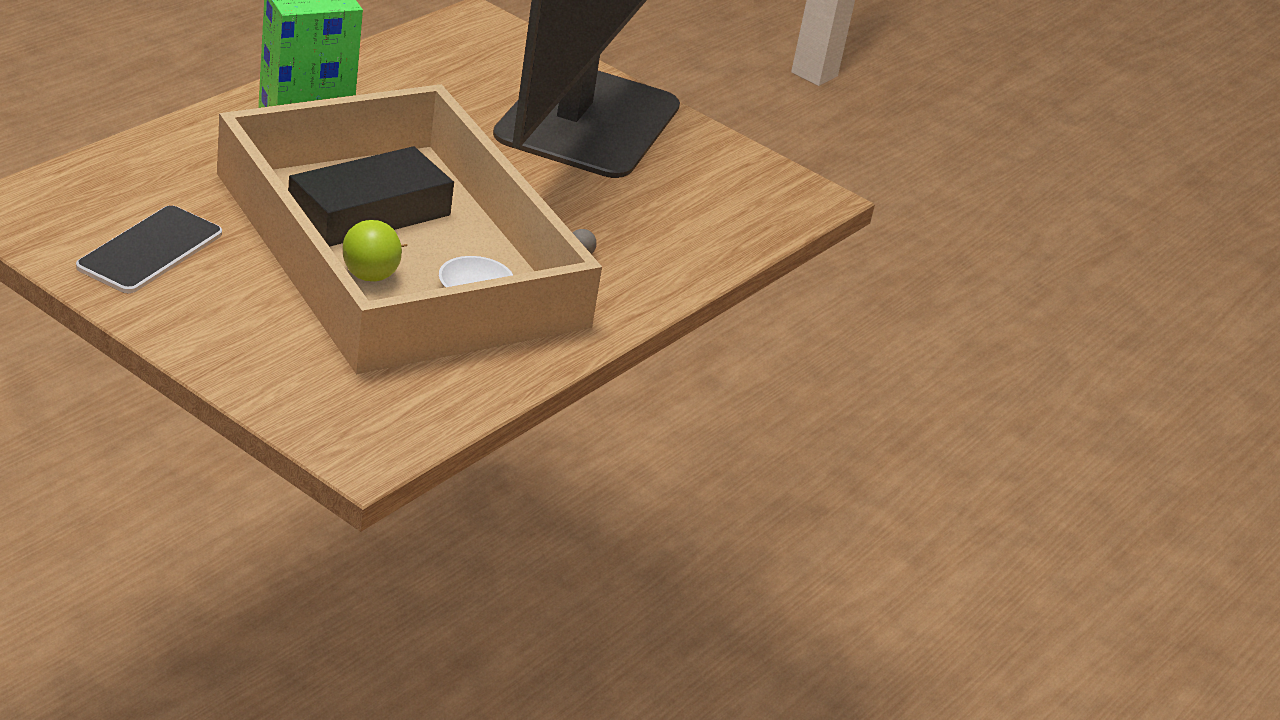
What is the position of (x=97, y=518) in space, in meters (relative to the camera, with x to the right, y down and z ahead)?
(-0.763, 0.223, 3.039)

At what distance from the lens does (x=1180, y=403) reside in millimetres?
3683

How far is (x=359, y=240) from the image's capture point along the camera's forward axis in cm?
216.9

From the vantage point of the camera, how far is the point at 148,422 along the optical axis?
322.8 cm

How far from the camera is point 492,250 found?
228.8 cm

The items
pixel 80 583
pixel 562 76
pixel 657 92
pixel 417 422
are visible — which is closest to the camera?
pixel 417 422

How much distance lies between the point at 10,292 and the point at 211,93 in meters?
0.743

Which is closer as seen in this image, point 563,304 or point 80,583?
point 563,304

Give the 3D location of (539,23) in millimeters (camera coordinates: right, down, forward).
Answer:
(-103, -345, 2215)

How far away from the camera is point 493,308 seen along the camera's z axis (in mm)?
2120

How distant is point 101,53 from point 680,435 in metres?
1.468

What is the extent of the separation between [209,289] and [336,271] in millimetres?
157

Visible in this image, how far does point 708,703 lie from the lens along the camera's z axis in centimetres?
292.2

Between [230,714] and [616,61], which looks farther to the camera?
[616,61]

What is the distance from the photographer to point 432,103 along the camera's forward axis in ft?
7.901

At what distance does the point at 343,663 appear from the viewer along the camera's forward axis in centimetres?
288.0

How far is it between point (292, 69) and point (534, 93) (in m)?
0.287
